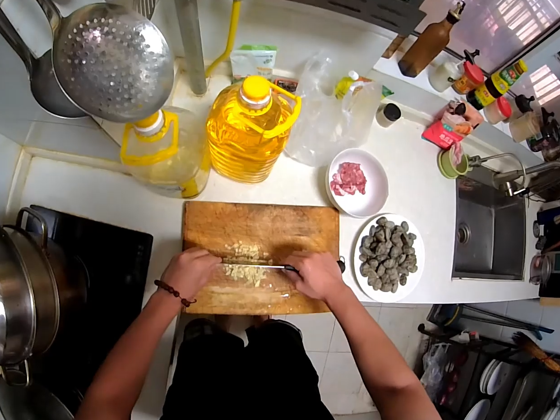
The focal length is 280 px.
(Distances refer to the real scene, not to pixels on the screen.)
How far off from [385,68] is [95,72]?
706 millimetres

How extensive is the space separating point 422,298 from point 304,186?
0.51 m

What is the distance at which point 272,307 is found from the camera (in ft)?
2.16

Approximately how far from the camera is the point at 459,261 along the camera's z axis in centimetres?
109.2

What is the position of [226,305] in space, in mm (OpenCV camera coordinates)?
(-125, 233, 635)

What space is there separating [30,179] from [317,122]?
0.85 metres

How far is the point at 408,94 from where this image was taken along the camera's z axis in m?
0.81

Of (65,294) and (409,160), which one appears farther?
(409,160)

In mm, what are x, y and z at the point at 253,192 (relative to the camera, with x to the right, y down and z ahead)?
(-67, -45, 700)

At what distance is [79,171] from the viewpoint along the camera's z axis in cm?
61.4

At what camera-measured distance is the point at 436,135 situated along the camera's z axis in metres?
0.80

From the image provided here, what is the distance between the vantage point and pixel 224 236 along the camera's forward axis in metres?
0.65

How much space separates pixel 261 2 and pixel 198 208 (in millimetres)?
508

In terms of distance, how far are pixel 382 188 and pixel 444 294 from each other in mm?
432

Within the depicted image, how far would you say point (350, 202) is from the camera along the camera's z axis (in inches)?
28.44

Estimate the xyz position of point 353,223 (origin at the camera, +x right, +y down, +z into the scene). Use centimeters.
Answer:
(20.6, 3.7, 75.3)

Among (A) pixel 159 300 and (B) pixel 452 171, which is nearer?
(A) pixel 159 300

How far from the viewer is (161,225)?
0.65 metres

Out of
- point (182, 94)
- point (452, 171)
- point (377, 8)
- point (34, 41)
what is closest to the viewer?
point (34, 41)

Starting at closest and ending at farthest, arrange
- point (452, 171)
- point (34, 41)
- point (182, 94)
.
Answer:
point (34, 41) < point (182, 94) < point (452, 171)

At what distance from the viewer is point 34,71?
0.581 feet

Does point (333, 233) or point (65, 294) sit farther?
point (333, 233)

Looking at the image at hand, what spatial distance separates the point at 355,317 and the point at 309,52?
24.07 inches
